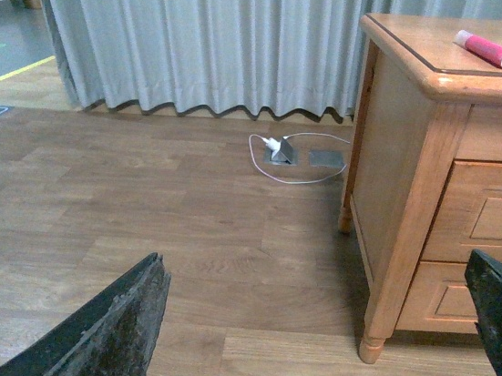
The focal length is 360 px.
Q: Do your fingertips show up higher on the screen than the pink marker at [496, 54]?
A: No.
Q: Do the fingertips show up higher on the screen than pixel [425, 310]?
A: Yes.
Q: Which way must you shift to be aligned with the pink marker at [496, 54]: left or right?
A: To line up with the pink marker at [496, 54], the gripper must shift right.
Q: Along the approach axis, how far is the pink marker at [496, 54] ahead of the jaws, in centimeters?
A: Depth-wise, along the approach, the pink marker at [496, 54] lies in front of the fingers by 30.9 centimeters.
